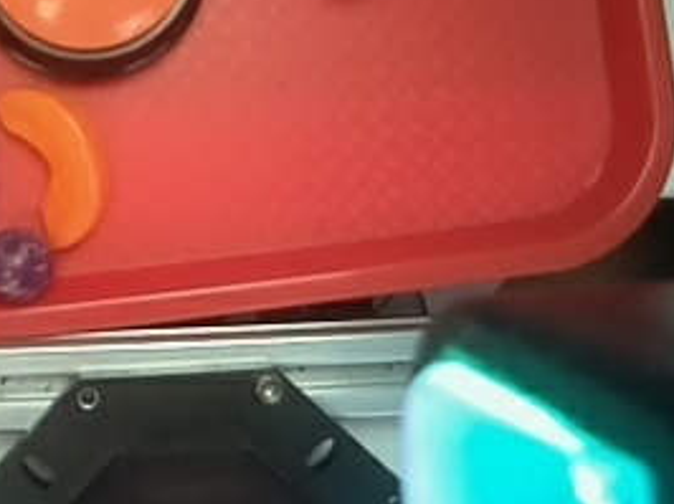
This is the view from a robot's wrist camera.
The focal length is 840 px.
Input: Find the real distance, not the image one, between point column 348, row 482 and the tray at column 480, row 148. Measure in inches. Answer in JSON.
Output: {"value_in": 5.2}
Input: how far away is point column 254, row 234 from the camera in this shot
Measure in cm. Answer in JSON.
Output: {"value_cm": 31.6}
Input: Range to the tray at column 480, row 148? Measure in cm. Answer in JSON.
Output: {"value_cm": 33.7}
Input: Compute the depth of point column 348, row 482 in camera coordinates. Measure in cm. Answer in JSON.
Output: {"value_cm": 29.1}
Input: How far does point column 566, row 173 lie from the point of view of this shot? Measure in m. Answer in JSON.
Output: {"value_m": 0.347}
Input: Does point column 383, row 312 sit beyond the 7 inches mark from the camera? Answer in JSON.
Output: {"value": true}
